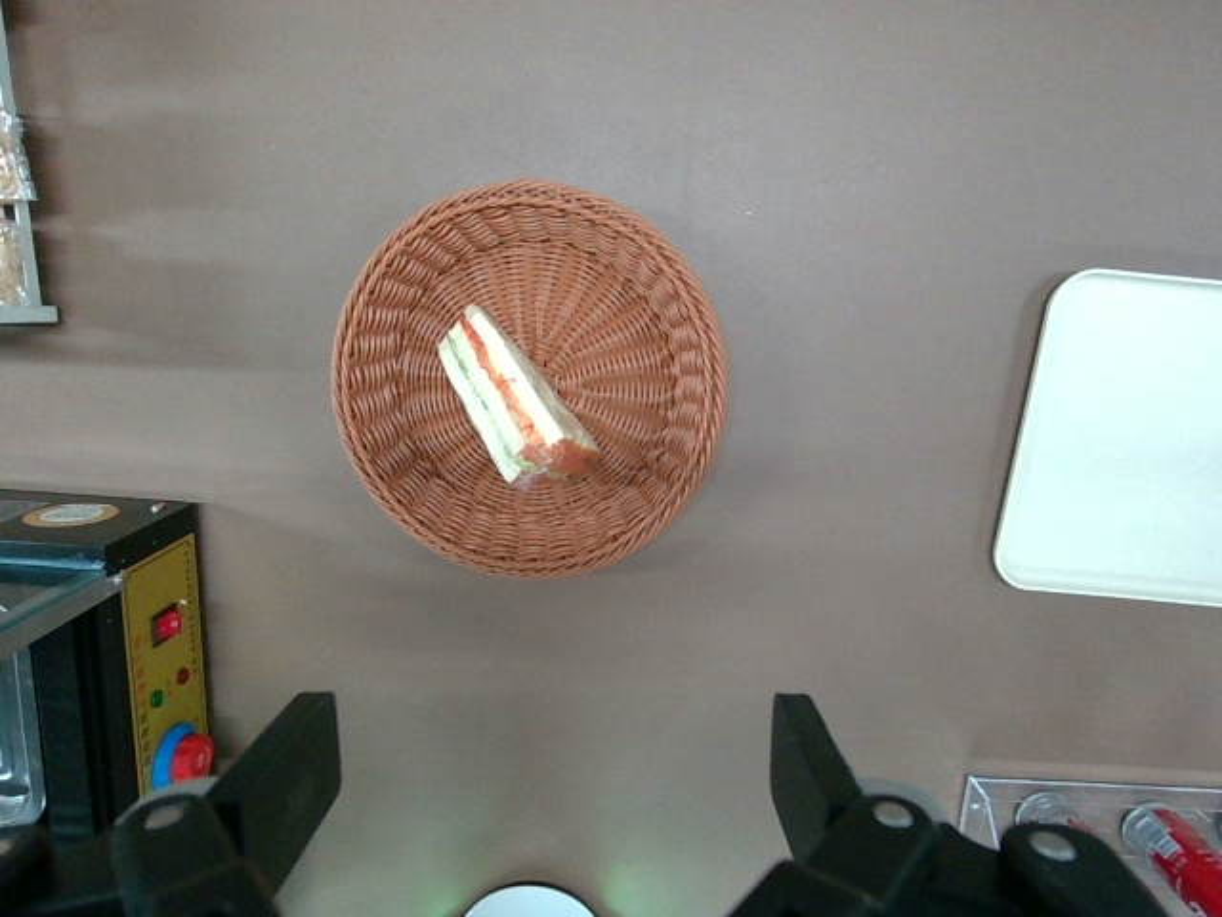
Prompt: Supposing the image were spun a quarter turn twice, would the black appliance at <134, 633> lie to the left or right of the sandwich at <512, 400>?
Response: right

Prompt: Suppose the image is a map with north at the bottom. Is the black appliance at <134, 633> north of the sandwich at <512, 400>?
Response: yes

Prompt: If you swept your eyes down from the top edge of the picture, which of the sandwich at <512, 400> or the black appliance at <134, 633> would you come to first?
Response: the sandwich

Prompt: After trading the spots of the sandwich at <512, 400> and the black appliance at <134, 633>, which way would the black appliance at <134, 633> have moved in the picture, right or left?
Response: right

